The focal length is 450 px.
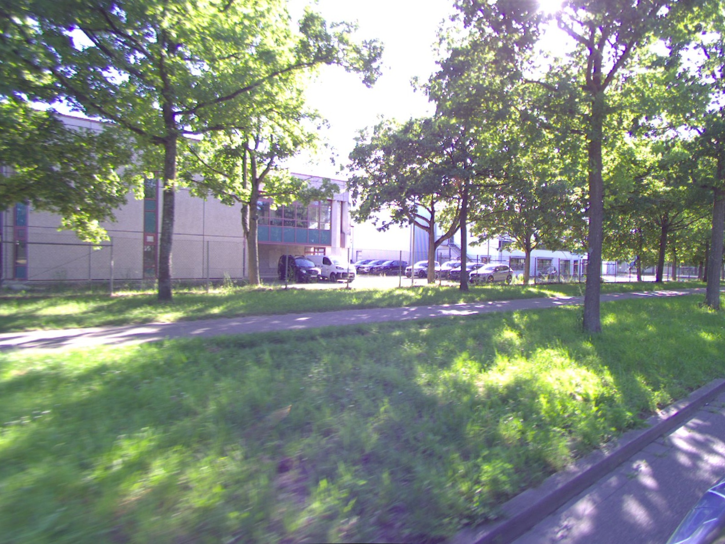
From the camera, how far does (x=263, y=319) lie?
9.35m

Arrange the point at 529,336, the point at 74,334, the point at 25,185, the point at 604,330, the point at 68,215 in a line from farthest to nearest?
the point at 68,215 > the point at 25,185 > the point at 604,330 > the point at 529,336 > the point at 74,334

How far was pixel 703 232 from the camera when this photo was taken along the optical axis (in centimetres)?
4068

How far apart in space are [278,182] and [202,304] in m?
8.57

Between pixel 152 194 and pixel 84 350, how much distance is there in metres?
20.7

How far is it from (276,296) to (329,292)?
2.44 meters

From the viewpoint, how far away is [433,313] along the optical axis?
36.4 ft

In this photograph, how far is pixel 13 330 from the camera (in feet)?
23.9

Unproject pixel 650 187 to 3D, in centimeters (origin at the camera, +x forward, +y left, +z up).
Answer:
(2556, -1634, 459)

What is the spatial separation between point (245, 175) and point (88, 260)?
31.6 feet

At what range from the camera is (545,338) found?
26.1 feet

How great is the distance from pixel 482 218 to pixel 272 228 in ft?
53.4

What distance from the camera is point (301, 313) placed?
10.5m

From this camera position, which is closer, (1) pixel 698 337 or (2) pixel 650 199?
(1) pixel 698 337

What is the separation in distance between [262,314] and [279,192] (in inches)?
343

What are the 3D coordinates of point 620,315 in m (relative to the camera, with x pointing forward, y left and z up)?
(11.85, -6.78, -1.09)

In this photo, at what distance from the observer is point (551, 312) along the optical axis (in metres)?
11.7

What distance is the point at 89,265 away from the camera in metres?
22.2

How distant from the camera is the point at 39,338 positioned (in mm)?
6859

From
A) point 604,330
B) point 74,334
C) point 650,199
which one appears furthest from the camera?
point 650,199

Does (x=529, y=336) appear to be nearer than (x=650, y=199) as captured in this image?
Yes

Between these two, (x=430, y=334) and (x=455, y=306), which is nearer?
(x=430, y=334)

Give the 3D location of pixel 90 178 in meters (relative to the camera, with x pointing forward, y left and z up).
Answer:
(13.84, 8.41, 2.78)
